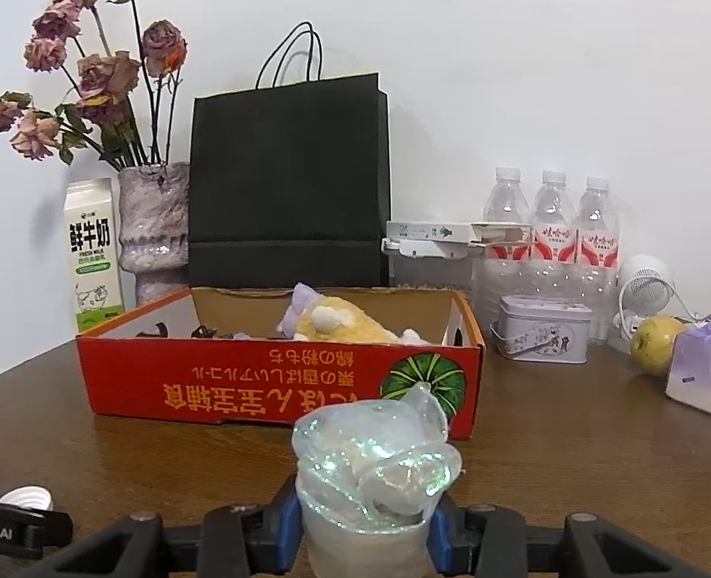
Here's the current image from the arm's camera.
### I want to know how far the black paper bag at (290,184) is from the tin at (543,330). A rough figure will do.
About 343 millimeters, straight-line.

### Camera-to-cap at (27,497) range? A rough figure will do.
202 millimeters from the camera.

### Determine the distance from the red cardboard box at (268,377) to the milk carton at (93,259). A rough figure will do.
approx 415 millimeters

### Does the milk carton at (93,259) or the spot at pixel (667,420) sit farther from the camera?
The milk carton at (93,259), it's more distant.

